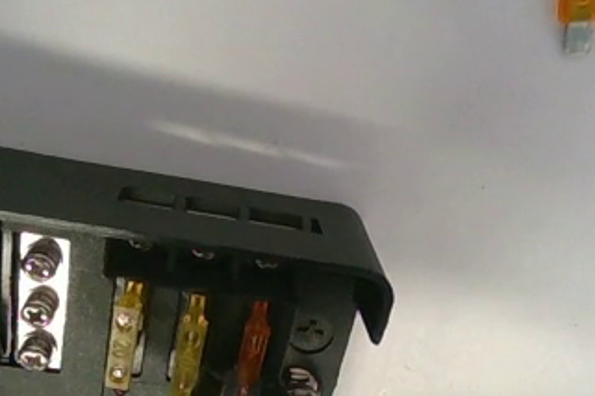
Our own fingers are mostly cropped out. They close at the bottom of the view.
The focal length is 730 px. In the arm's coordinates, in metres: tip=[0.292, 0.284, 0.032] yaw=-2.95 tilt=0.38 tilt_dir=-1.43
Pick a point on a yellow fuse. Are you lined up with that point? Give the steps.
Yellow fuse: pixel (189, 337)
Where the gripper would land: (230, 321)
Gap right in the image ~ -0.008 m
Gap up in the image ~ 0.013 m (measured in the arm's xy plane; from this camera angle, the point appears below the landing spot)
Image right, in the arm's axes = (cos(yaw), sin(yaw)) = (cos(-2.95), sin(-2.95)) = (-0.982, -0.190)
Image up, in the arm's axes = (-sin(yaw), cos(yaw)) = (0.190, -0.982)
Move = gap right * image right + gap up * image up = -0.008 * (-0.982, -0.190) + 0.013 * (0.190, -0.982) = (0.010, -0.011) m
Goal = tip + move = (0.292, 0.284) + (0.010, -0.011) = (0.302, 0.273) m
Length of the move = sqrt(0.010**2 + (-0.011)**2) = 0.015 m
Lined up (within 0.02 m)? 0.015 < 0.02, so yes
